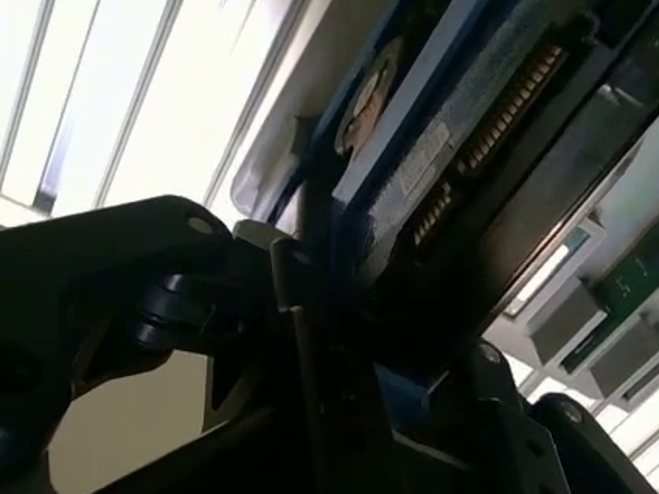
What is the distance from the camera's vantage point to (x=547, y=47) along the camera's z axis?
100mm

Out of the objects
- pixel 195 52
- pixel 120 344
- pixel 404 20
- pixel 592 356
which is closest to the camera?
pixel 120 344

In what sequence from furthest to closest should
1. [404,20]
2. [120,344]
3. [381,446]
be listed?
[404,20]
[120,344]
[381,446]

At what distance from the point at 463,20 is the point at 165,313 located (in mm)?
81

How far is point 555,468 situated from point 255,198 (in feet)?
0.594

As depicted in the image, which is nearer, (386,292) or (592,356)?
(386,292)

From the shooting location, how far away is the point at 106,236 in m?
0.095

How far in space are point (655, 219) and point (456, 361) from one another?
0.555 ft

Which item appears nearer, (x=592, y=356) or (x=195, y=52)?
(x=195, y=52)

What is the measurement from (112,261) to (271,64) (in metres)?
0.157

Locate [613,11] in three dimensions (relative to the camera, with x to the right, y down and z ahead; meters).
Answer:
(0.043, -0.036, 0.093)

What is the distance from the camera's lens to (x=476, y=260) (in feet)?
0.359

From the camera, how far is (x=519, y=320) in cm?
26.7

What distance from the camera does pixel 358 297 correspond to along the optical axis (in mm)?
119

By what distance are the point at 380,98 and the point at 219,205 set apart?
0.386ft

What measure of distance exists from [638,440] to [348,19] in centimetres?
25.7

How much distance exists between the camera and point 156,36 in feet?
0.750

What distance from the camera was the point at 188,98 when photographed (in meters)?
0.239

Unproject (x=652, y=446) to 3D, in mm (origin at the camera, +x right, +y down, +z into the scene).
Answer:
(169, 105, 314)

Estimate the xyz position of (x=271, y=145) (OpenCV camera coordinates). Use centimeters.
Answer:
(-2.3, -3.9, 24.2)

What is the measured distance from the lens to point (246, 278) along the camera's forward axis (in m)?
0.112

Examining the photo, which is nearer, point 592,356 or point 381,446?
point 381,446

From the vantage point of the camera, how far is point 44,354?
7.2 centimetres
